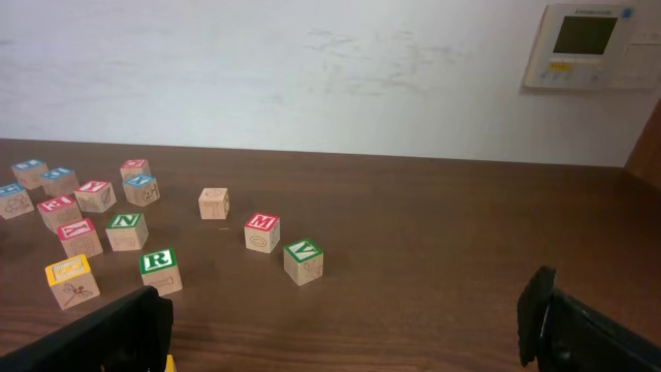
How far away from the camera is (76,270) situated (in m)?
0.299

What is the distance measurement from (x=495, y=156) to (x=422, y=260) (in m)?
0.362

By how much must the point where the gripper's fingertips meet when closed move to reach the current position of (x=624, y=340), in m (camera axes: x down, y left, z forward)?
(-0.005, -0.057, -0.031)

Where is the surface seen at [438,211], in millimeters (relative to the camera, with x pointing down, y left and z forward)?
(37, -155, 470)

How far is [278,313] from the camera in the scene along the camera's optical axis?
304mm

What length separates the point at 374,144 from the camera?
0.623 metres

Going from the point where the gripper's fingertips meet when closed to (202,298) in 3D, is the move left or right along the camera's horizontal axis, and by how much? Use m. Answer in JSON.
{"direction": "left", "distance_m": 0.118}

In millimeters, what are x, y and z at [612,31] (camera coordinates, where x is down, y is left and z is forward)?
(-241, -447, 521)

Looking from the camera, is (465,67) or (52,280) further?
(465,67)

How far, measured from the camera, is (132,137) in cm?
62.3

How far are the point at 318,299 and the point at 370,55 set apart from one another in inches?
15.87

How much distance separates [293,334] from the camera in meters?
0.286

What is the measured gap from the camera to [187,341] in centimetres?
27.5

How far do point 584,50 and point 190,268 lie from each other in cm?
66.1

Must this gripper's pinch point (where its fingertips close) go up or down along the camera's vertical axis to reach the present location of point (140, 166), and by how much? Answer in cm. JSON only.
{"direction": "up", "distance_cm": 6.2}

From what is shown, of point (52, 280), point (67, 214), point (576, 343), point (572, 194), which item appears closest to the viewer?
point (576, 343)

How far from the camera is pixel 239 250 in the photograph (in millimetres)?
378

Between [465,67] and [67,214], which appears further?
[465,67]

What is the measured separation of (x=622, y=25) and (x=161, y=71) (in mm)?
744

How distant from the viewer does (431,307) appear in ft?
1.041

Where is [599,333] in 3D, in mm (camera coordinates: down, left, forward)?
(30, -54, 66)

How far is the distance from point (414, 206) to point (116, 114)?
1.788 feet

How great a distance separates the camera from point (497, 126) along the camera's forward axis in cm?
60.5

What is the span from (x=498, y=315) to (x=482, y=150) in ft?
1.277

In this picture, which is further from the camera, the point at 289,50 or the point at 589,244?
the point at 289,50

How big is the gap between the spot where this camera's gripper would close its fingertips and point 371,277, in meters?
0.267

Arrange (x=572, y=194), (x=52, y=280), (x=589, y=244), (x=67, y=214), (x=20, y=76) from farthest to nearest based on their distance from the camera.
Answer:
(x=20, y=76) → (x=572, y=194) → (x=589, y=244) → (x=67, y=214) → (x=52, y=280)
